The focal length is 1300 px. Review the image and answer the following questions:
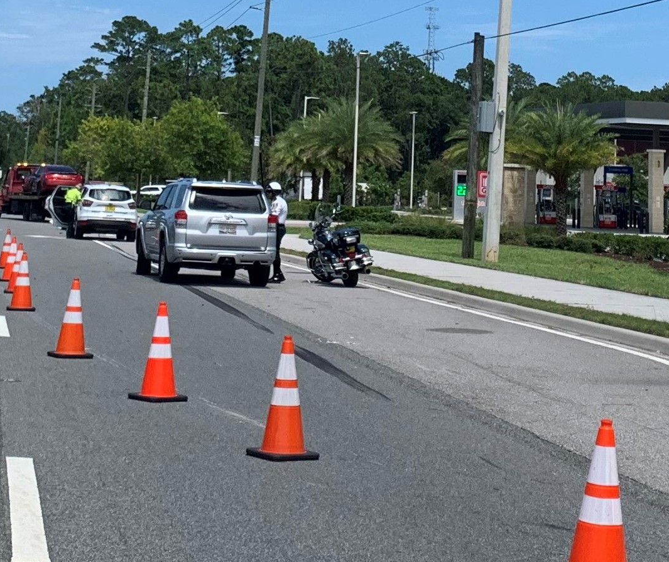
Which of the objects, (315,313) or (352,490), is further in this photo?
(315,313)

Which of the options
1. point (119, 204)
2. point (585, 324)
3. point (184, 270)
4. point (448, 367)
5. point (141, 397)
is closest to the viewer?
point (141, 397)

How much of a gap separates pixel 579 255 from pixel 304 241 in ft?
27.0

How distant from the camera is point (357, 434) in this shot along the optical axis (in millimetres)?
9040

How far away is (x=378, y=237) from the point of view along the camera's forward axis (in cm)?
4347

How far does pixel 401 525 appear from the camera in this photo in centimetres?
653

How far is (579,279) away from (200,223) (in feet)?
25.2

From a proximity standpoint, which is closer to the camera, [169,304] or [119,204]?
[169,304]

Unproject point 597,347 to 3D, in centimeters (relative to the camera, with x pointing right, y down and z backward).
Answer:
(303, 77, -1495)

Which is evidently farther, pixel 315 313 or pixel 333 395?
pixel 315 313

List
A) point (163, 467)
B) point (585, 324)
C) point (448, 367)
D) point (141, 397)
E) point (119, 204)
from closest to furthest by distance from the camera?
1. point (163, 467)
2. point (141, 397)
3. point (448, 367)
4. point (585, 324)
5. point (119, 204)

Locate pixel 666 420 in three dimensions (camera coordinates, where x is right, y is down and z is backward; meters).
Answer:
(2.60, 1.09, -10.14)

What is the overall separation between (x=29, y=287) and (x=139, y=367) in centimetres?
560

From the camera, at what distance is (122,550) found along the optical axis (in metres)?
5.88

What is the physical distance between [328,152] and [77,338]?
58125mm

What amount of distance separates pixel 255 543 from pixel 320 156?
64.1 meters

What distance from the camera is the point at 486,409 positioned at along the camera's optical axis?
10.4 metres

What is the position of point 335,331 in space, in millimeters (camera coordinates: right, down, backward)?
(8, 618, -15766)

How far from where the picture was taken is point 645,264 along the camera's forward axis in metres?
33.3

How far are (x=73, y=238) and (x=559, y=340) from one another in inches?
957

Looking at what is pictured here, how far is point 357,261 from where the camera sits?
2291 cm

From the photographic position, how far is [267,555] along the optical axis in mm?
5872

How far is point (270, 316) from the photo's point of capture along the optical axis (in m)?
17.3
